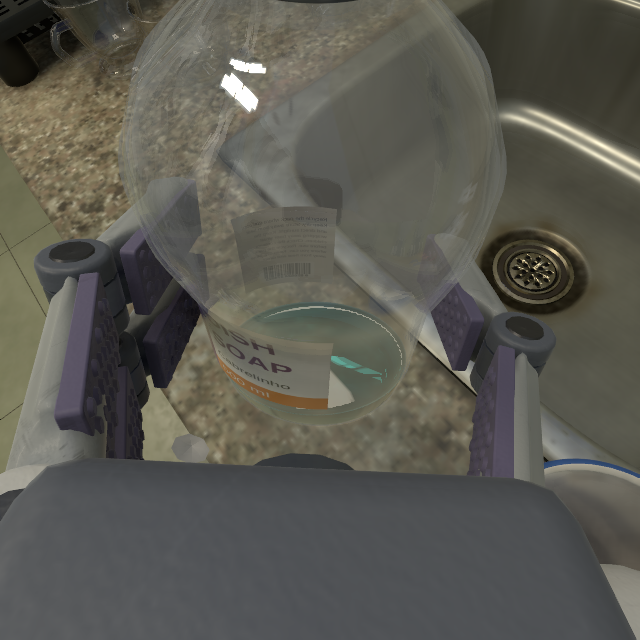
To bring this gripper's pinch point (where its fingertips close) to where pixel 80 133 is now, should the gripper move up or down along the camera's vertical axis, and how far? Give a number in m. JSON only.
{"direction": "up", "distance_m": 0.171}

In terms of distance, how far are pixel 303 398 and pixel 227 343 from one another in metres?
0.039

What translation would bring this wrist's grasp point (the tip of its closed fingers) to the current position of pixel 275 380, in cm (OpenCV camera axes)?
(-1.3, 3.6, 0.8)

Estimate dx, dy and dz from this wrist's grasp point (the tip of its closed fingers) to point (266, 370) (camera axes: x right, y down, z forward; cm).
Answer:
(-1.5, 3.2, 0.1)

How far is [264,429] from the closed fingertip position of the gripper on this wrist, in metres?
0.157

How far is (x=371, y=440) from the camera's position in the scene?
0.816 ft

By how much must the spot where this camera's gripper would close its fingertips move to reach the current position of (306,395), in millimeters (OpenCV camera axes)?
(-2, 42, 16)

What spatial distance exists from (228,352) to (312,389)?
3.1 cm

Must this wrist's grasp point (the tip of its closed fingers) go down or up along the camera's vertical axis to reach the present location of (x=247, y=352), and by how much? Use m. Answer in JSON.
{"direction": "down", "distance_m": 0.025}

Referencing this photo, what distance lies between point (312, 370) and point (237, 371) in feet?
0.121

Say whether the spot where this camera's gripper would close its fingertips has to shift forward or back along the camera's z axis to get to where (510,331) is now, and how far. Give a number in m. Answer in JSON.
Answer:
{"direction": "back", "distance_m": 0.036}

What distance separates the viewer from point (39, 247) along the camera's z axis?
1479mm

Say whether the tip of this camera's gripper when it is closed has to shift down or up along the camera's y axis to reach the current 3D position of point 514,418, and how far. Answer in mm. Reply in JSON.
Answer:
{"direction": "down", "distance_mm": 34}

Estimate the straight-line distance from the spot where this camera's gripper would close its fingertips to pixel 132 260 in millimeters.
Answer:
56

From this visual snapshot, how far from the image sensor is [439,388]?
10.11 inches

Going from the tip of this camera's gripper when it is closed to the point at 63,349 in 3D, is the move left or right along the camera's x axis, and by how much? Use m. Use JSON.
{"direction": "left", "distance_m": 0.038}

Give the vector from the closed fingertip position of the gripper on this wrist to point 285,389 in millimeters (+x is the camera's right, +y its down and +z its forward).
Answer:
(-10, 40, 13)

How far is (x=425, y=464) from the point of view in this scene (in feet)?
0.784

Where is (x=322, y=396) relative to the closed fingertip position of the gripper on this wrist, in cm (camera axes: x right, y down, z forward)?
(0.3, 4.3, 1.6)

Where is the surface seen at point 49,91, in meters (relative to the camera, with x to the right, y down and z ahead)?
(-0.296, -0.250, 0.452)
